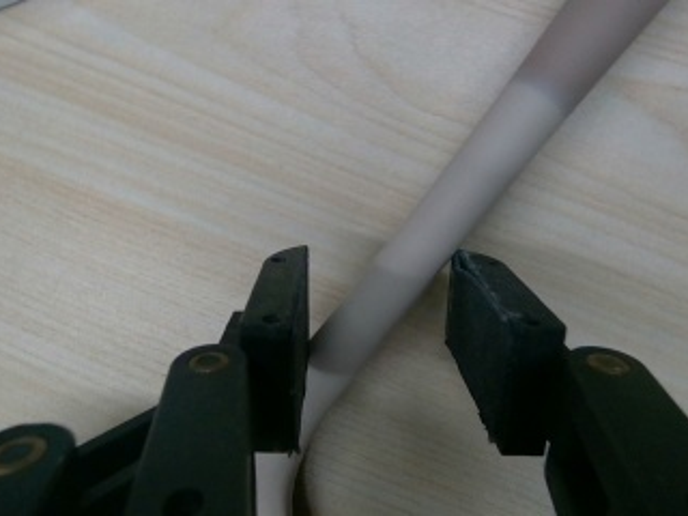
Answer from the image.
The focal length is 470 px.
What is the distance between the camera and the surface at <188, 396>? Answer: 6.1 centimetres
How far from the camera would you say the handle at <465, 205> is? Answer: 8.9 centimetres
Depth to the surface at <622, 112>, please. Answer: 11.1 centimetres
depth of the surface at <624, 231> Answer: 11.1 centimetres
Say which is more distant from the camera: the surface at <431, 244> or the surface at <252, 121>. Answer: the surface at <252, 121>
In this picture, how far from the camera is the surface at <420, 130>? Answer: 11.6 centimetres
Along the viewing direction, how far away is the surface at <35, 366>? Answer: 12.9 centimetres
